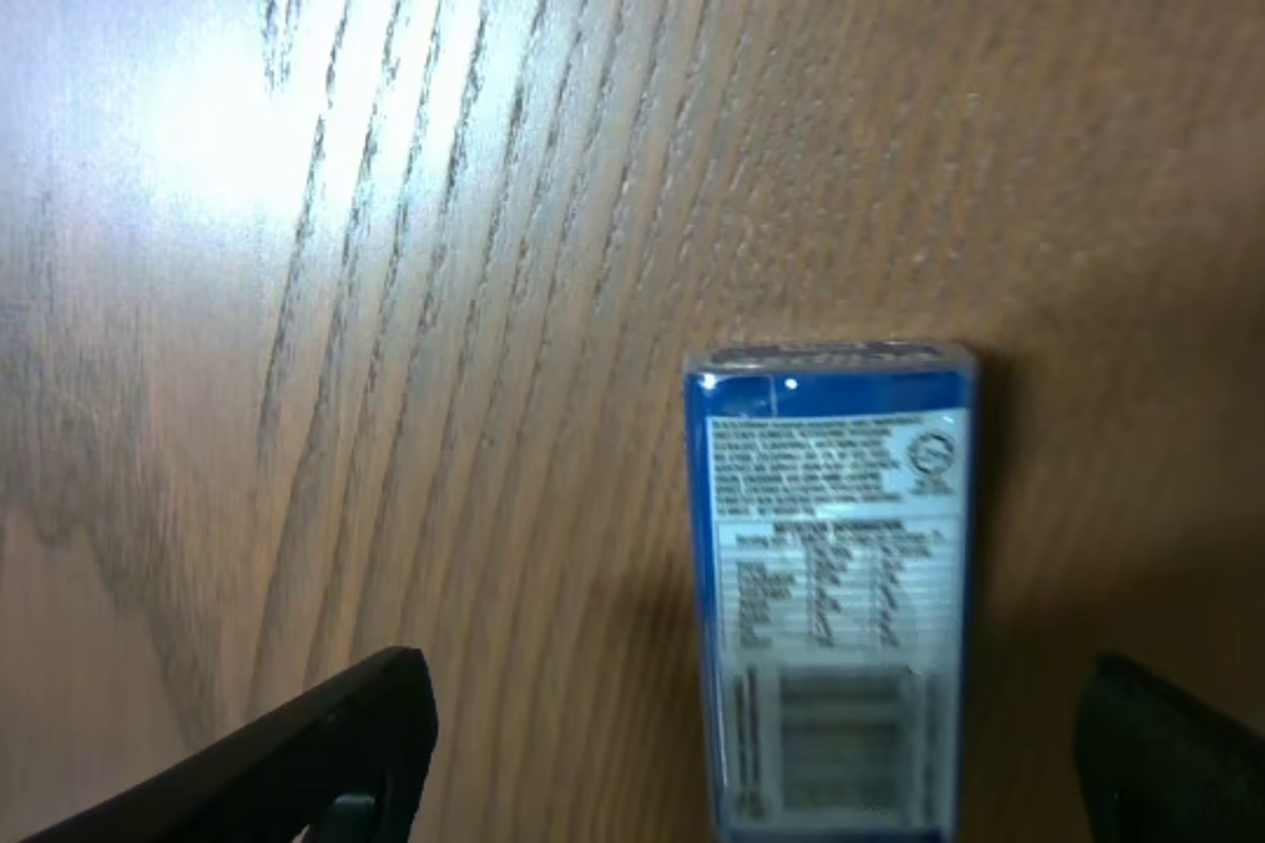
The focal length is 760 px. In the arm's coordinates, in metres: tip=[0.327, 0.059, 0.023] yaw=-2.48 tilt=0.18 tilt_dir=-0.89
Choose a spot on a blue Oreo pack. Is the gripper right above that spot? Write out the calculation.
Blue Oreo pack: pixel (830, 422)
Spot straight below the gripper: (740, 632)
Error right in the picture ≈ 0.012 m
Error up in the picture ≈ 0.031 m
Picture right, in the arm's axes = (cos(yaw), sin(yaw)) = (cos(-2.48), sin(-2.48)) = (-0.789, -0.614)
Picture up, in the arm's axes = (-sin(yaw), cos(yaw)) = (0.614, -0.789)
Move = error right × picture right + error up × picture up = 0.012 × (-0.789, -0.614) + 0.031 × (0.614, -0.789) = (0.010, -0.032) m
Goal = tip + move = (0.327, 0.059) + (0.010, -0.032) = (0.337, 0.027) m
Length of the move = √(0.010² + (-0.032)²) = 0.034 m
Lined up (within 0.02 m)? 0.034 ≥ 0.02, so no
